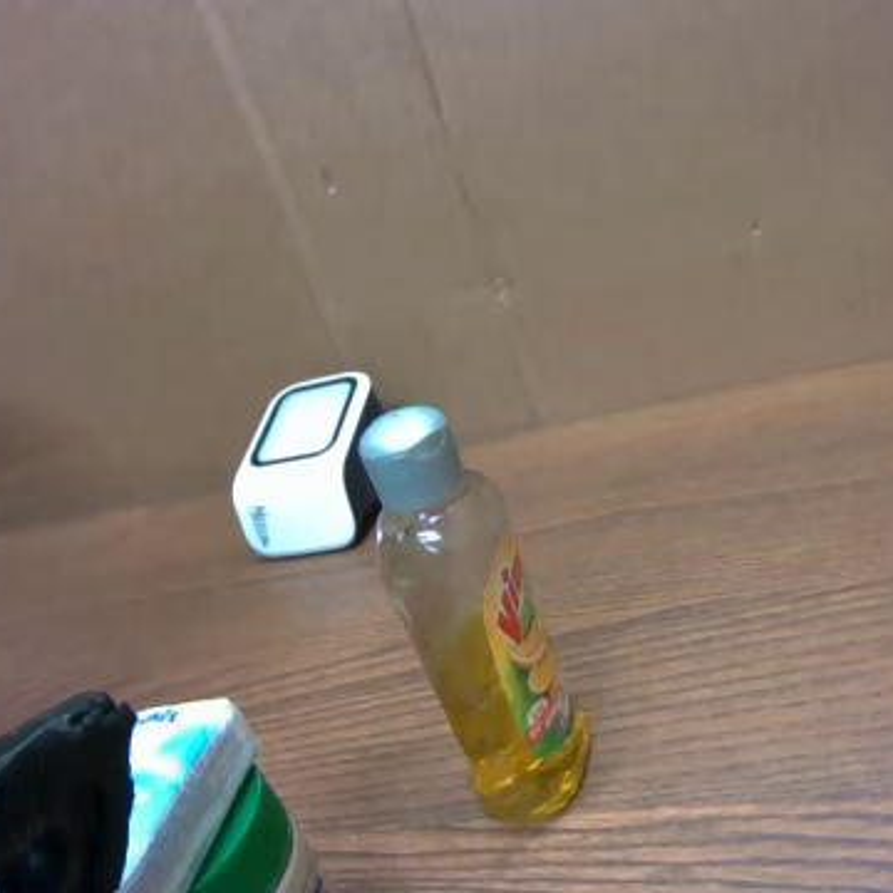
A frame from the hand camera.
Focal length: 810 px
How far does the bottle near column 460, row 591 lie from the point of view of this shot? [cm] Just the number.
27.6
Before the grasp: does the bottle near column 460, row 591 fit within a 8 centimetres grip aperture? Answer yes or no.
yes
